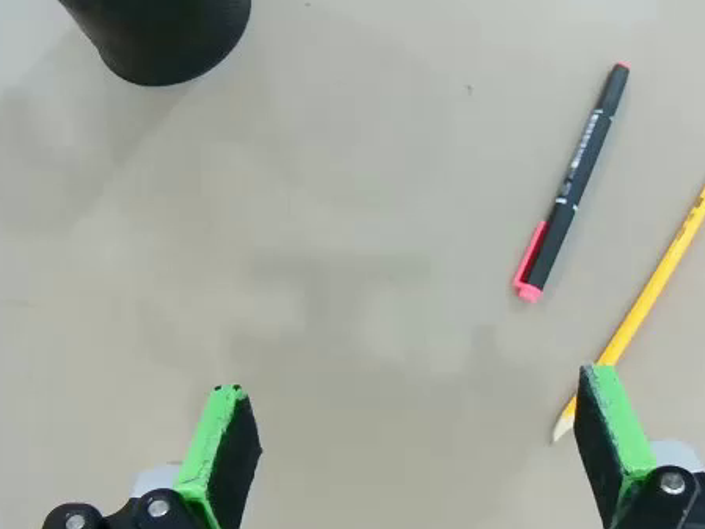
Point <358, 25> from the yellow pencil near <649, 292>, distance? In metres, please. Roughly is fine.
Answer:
approx. 0.19 metres
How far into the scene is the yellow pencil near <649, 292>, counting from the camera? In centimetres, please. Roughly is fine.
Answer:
approx. 25 centimetres
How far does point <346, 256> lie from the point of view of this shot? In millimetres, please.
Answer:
approx. 248 millimetres
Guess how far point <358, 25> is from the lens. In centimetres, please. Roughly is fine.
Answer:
approx. 26 centimetres
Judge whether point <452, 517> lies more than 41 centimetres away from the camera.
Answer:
no
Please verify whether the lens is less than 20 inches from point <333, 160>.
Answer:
yes
